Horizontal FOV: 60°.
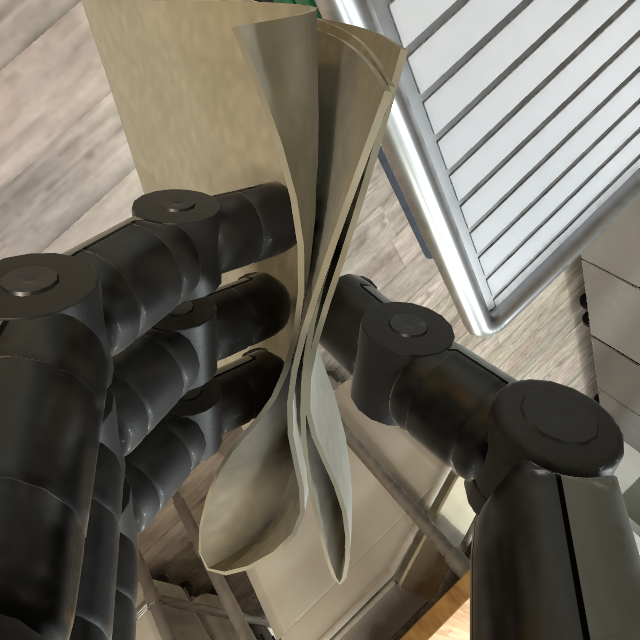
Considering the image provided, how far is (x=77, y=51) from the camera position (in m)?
1.07

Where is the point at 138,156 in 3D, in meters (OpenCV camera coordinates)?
(-0.071, -0.064, 0.215)

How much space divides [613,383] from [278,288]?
11.030 feet

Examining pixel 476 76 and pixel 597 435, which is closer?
pixel 597 435

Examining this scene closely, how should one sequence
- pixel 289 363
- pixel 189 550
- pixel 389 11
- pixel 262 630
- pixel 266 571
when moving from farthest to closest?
pixel 262 630 > pixel 189 550 > pixel 266 571 > pixel 389 11 > pixel 289 363

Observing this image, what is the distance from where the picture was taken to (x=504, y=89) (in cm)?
46.5

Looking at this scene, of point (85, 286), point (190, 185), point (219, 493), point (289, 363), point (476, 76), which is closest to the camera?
point (85, 286)

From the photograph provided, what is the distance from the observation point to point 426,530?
1446 mm

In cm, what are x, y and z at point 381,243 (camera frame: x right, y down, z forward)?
(20.3, -25.3, 181.7)

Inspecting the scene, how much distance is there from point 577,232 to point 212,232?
0.64 metres

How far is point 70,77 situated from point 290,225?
1177 millimetres

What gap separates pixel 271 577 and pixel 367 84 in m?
1.76

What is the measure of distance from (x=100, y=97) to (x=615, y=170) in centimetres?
97.8

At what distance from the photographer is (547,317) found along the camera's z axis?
276.0cm

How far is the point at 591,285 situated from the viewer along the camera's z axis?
2.43 meters

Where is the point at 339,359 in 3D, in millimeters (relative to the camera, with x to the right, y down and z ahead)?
(4, 9, 122)

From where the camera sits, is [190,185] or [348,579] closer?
[190,185]

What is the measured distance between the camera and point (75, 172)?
1.18 m

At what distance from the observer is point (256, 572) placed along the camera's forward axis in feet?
5.50

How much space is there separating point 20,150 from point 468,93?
0.99 m

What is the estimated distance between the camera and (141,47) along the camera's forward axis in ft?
0.56

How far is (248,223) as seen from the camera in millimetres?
107

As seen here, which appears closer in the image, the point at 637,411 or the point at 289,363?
the point at 289,363
